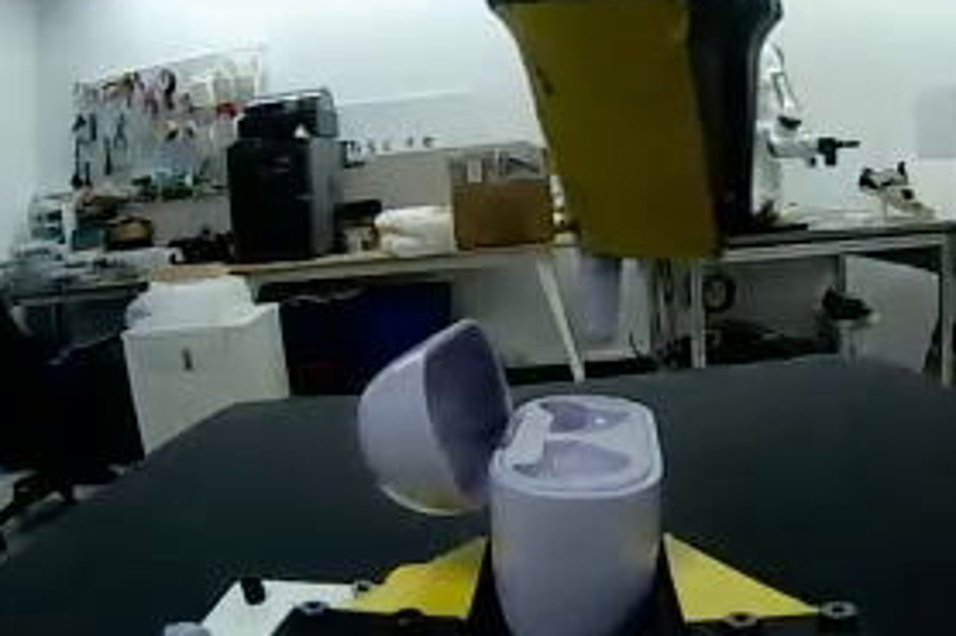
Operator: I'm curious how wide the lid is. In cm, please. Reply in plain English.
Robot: From the image, the width of the lid is estimated at 2.3 centimeters.
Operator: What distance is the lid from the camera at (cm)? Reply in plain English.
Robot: The lid appears at a camera distance of 10.1 centimeters.
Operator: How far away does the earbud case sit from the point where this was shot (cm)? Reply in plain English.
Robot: The picture puts the earbud case at a depth of 9.7 centimeters.
